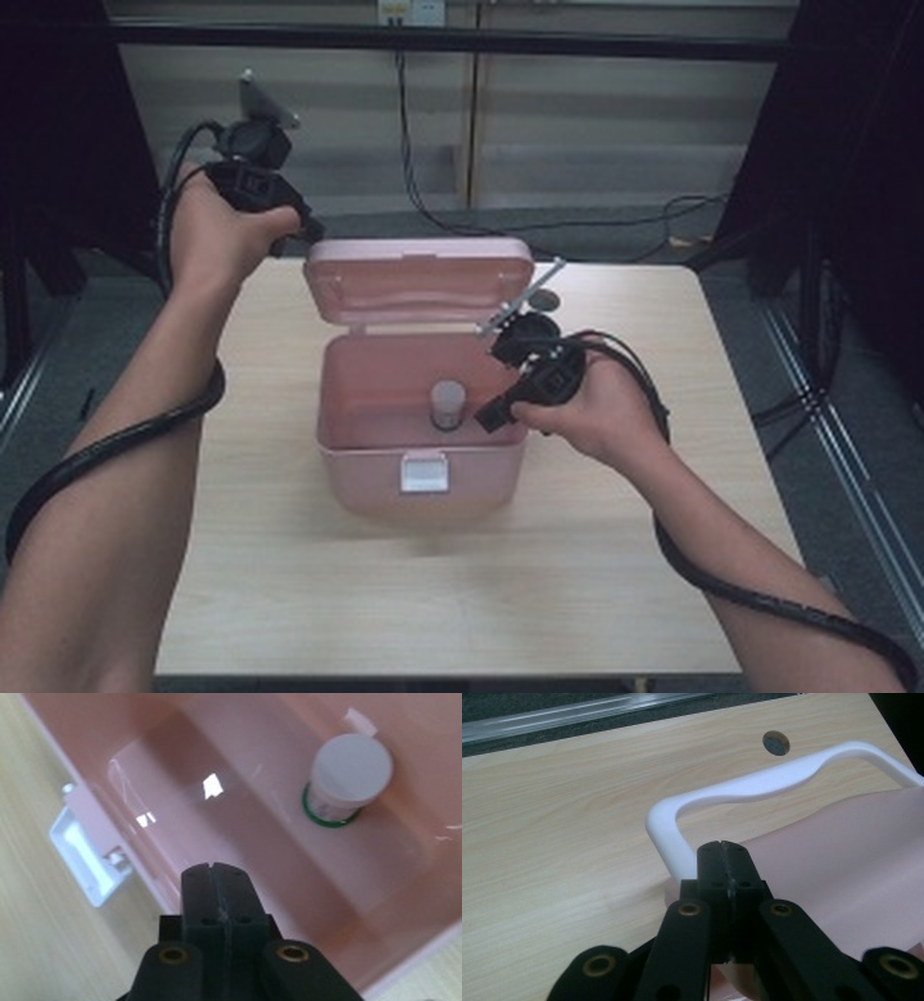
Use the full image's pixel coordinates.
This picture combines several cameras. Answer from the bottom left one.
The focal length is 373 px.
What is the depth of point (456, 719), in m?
0.192
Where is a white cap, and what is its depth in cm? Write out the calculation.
Location: (351, 774)
Edges: (334, 805), (369, 736)
Span in pixels = √((369 - 334)² + (805 - 736)²) = 77 px
Actual span ≈ 4.2 cm
Distance from the camera = focal length · actual span / span in pixels = 373 · 4.2 / 77 = 20.3 cm
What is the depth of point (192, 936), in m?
0.081
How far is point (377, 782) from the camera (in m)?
0.198
